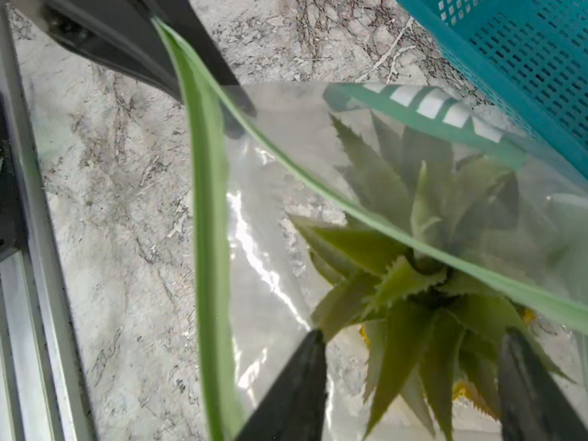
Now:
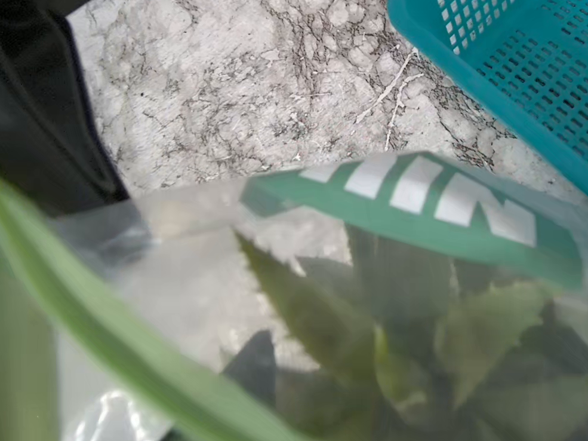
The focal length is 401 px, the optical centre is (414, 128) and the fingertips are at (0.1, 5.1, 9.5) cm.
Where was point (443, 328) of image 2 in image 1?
[447, 187]
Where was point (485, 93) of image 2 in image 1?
[471, 60]
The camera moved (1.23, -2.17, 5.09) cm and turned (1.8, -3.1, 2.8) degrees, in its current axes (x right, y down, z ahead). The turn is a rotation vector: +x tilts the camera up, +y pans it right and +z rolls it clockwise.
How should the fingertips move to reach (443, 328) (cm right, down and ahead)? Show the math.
Match in image 1: (447, 187)
Lens distortion: small
Corrected for the turn = (447, 187) rotated by (-1.8, 3.1, -2.8) degrees = (472, 198)
Parallax in y = 198 - 328 = -130 px
Pixels from centre = 198 - 128 = 70 px
Depth = (focal length * move down - pixels from centre * move ahead) / parallax = (401 * (-2.17) - 70 * 5.09) / (-130) = (-870.17 - 356.3) / (-130) = -1226.47 / (-130) = 9.4 cm
Right of the camera: about 0.7 cm
Down from the camera: about 4.4 cm
Offset = (right, down, depth) - fingertips = (0.7, 4.4, 9.4) - (0.1, 5.1, 9.5) = (0.6, -0.7, -0.1) cm
Between the fingers? yes
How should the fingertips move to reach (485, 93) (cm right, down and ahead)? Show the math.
Match in image 1: (471, 60)
Lens distortion: small, but non-square pixels can throw off triangulation
Estimated depth: about 25.4 cm
Right of the camera = (x - centre x) * depth / focal length = (485 - 414) * 25.4 / 401 = 4.5 cm
Down from the camera = (y - centre y) * depth / focal length = (93 - 128) * 25.4 / 401 = -2.2 cm
Offset = (right, down, depth) - fingertips = (4.5, -2.2, 25.4) - (0.1, 5.1, 9.5) = (4.4, -7.3, 15.9) cm
Between the fingers? no
